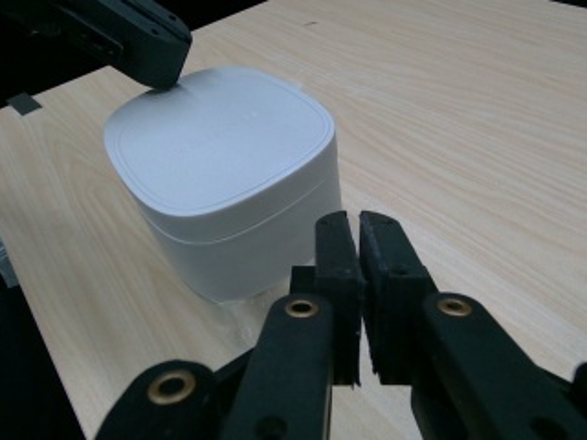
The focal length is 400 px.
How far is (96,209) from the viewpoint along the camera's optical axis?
30.1 cm

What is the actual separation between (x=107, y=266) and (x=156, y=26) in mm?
165

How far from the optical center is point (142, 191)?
130mm

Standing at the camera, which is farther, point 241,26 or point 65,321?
point 241,26

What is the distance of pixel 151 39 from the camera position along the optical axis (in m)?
0.149

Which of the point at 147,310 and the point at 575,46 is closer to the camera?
the point at 147,310

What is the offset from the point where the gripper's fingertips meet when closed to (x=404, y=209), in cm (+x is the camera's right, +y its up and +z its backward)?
(5.8, 1.3, -14.9)

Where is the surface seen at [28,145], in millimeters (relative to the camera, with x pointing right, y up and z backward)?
(-239, 67, -375)

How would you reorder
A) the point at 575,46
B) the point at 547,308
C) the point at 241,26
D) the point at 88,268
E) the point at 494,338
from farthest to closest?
1. the point at 241,26
2. the point at 575,46
3. the point at 88,268
4. the point at 547,308
5. the point at 494,338

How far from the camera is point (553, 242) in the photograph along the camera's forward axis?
22.8cm

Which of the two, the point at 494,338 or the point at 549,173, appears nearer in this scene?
the point at 494,338

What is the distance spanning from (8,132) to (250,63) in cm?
24.3

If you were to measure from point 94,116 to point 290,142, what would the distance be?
0.330 meters

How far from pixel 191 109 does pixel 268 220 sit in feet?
0.196

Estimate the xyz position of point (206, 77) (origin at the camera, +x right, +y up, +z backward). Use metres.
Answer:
(-0.037, 0.061, -0.173)

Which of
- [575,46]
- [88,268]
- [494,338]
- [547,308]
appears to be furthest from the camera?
[575,46]

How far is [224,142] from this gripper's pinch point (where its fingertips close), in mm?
60

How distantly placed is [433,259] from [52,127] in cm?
36.7

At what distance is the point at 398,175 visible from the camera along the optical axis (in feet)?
0.930

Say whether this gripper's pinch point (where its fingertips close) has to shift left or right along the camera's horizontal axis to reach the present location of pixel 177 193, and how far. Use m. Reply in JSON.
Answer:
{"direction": "left", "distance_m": 0.052}

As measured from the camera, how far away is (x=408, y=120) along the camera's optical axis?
32.6 cm

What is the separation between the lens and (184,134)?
14.7 cm

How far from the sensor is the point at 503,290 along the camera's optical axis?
0.212 metres

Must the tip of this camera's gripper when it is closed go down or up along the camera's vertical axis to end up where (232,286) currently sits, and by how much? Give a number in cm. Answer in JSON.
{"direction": "down", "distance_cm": 1.8}

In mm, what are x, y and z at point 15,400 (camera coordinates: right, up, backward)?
(-197, -129, -295)

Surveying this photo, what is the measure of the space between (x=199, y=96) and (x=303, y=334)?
0.422 feet

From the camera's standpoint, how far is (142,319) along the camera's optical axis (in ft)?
0.761
